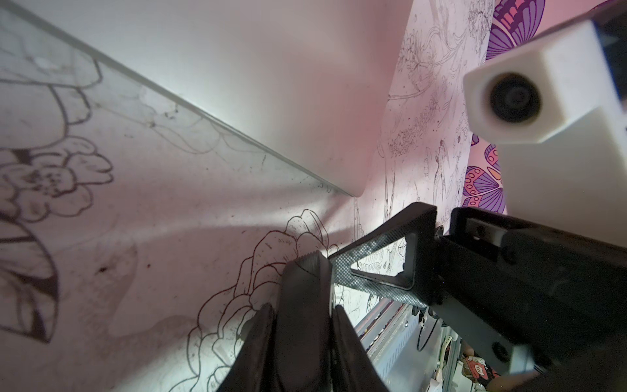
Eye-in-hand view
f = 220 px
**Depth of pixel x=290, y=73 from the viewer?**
105mm

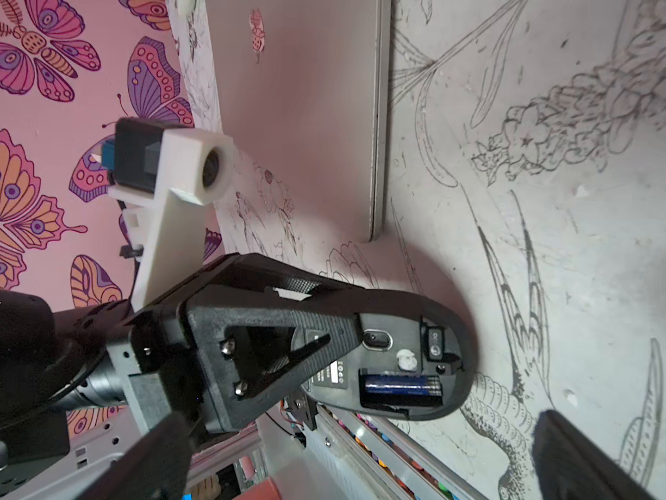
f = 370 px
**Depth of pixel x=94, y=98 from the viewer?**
660mm

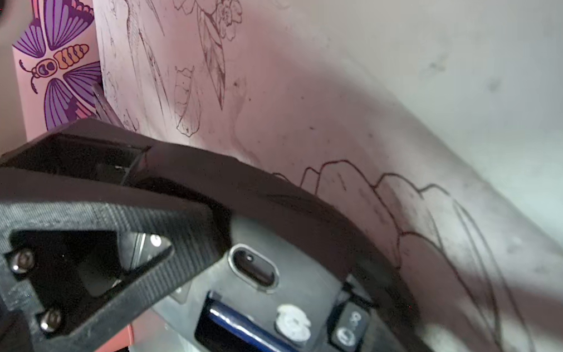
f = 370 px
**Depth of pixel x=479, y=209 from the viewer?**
97mm

